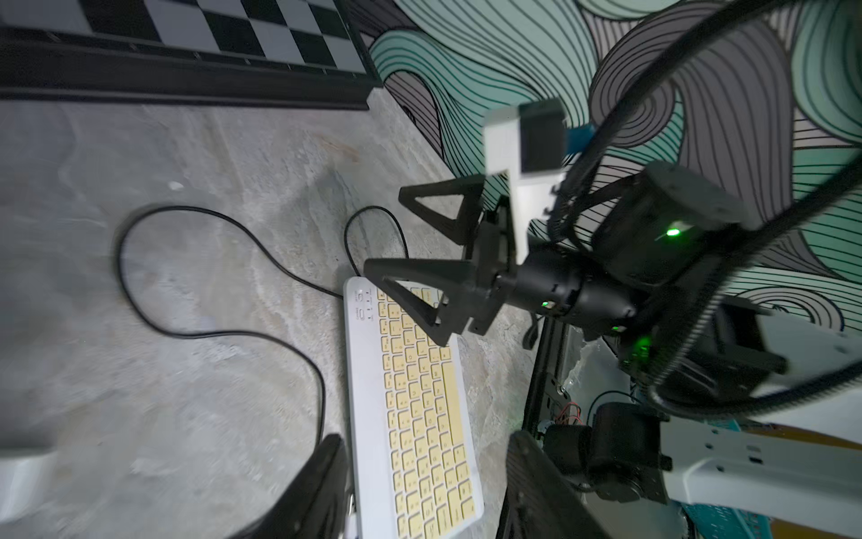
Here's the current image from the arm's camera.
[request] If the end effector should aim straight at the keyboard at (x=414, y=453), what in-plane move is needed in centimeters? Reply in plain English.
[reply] To center the keyboard at (x=414, y=453) on the tool axis, the gripper moves 1.1 cm to the left and 20.1 cm down.
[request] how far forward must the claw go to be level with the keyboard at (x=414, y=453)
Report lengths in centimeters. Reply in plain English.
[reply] Moving straight along its axis, the tool tip reaches the level of the keyboard at (x=414, y=453) after 13.4 cm.
